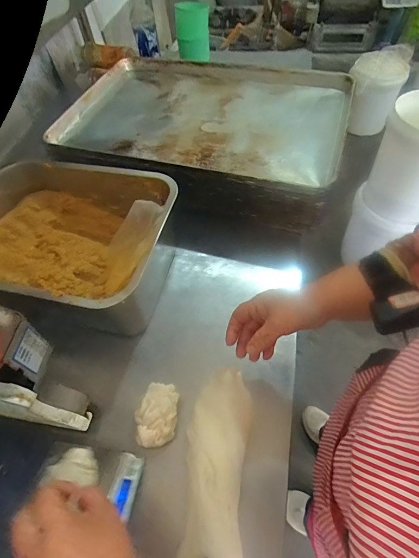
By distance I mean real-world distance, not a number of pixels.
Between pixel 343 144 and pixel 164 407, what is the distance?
55.7 centimetres

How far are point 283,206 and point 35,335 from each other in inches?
17.72

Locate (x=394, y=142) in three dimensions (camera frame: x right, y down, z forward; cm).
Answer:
(57.8, -42.8, 100.8)

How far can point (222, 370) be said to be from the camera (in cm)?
44.5

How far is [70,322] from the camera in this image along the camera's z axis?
535 millimetres

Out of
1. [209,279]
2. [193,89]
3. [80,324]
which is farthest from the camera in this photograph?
[193,89]

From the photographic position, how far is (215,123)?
2.299 ft

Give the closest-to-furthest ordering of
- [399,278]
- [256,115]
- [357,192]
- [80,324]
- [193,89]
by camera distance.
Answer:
[399,278]
[80,324]
[256,115]
[193,89]
[357,192]

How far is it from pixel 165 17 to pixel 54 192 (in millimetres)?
1586

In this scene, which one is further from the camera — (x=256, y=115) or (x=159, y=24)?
(x=159, y=24)

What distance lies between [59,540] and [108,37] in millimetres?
1555

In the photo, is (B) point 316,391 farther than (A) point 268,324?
Yes

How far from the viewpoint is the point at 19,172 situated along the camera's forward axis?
0.583 meters

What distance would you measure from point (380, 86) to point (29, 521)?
2.380 meters

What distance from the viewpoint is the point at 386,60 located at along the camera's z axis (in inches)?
68.51

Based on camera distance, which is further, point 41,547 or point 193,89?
point 193,89

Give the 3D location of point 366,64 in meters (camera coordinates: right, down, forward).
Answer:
(0.843, -1.155, 1.739)

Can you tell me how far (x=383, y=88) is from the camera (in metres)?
1.907

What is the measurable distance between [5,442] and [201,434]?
300 millimetres

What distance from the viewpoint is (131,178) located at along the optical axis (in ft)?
1.804

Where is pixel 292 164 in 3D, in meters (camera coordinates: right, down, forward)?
(0.156, -0.213, 0.603)

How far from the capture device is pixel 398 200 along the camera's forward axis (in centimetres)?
118.1

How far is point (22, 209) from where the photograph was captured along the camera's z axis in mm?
590
